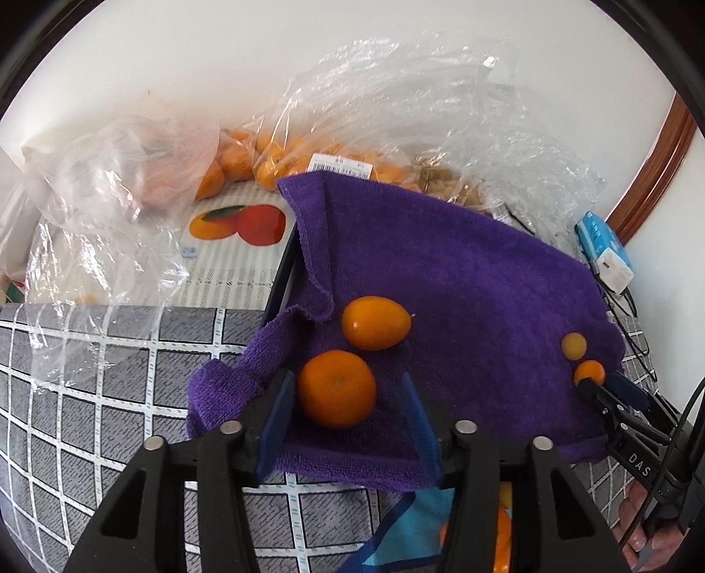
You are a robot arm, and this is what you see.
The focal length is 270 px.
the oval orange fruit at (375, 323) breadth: 4.1 cm
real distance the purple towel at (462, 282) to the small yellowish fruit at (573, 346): 12.6 cm
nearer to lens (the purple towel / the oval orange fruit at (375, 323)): the oval orange fruit
